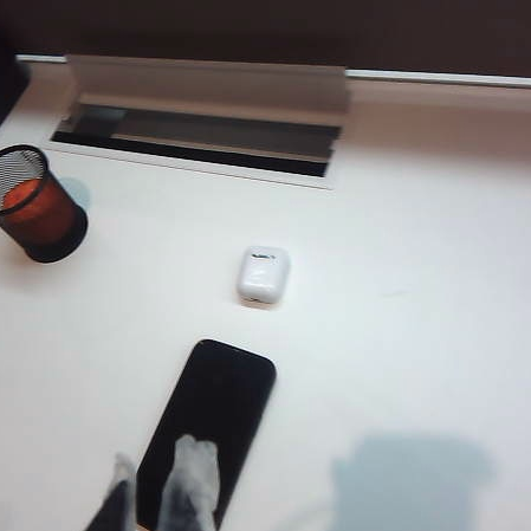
Question: Depth to the case at column 264, row 272, please.
A) 50 cm
B) 28 cm
C) 9 cm
D) 16 cm
Answer: A

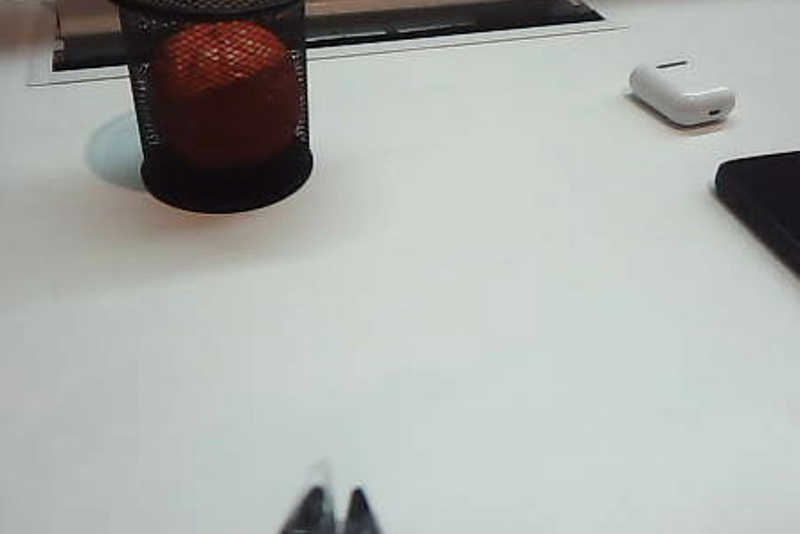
Question: Depth to the cup at column 213, row 76, please.
A) 4 cm
B) 17 cm
C) 8 cm
D) 35 cm
Answer: D

